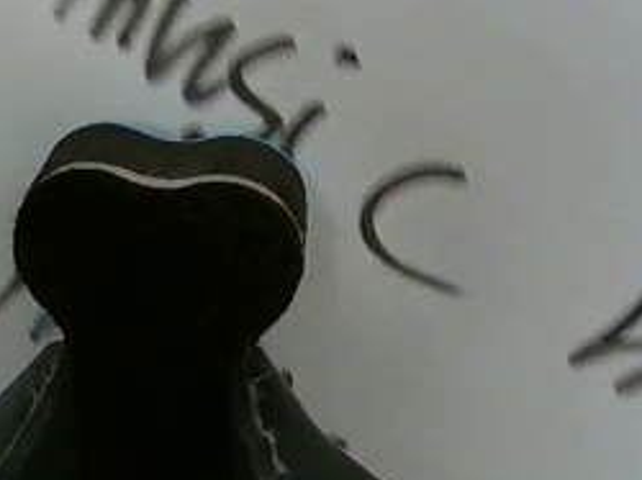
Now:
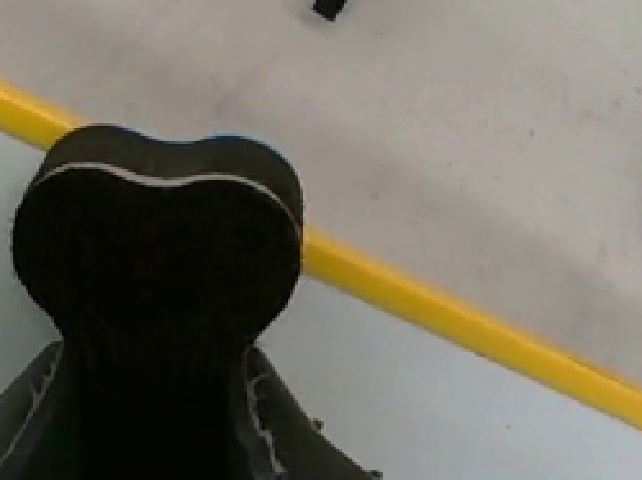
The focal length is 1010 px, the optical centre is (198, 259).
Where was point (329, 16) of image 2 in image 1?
out of view
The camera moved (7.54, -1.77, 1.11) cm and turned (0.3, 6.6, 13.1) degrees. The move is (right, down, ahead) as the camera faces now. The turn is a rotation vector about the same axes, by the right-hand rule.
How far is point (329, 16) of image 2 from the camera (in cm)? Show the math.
Match in image 1: out of view, so can't triangulate
Estimated depth: about 35.1 cm
